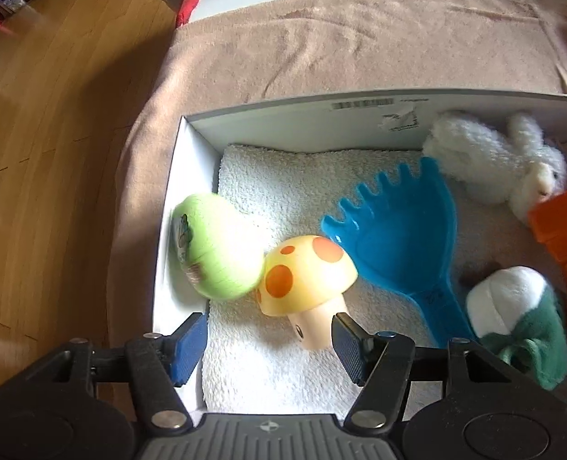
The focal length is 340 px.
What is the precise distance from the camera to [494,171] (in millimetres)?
186

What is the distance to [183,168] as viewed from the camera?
0.213m

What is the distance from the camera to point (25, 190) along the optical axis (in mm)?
914

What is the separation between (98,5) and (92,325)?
4.756ft

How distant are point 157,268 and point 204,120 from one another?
4.00 inches

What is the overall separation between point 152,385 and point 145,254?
269 mm

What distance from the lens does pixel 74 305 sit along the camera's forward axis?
715mm

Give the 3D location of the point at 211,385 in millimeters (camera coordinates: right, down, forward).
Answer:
(-49, 108, 214)

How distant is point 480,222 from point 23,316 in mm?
1102

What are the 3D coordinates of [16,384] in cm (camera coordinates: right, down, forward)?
(-6.4, 3.7, 5.6)

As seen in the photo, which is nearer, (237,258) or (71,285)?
(237,258)

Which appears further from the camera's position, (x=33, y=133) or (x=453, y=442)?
(x=33, y=133)

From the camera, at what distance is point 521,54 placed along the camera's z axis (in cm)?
27.1

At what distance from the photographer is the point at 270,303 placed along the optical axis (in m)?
0.197

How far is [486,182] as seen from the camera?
197mm

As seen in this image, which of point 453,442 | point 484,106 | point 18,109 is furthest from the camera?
point 18,109

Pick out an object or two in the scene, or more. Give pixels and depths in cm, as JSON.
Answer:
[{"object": "mushroom", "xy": [306, 277], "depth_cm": 18.7}, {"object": "rake", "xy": [406, 236], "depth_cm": 22.4}, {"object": "green egg", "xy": [217, 245], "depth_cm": 18.4}, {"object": "box", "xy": [306, 109], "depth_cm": 20.3}]

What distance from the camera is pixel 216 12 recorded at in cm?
41.6
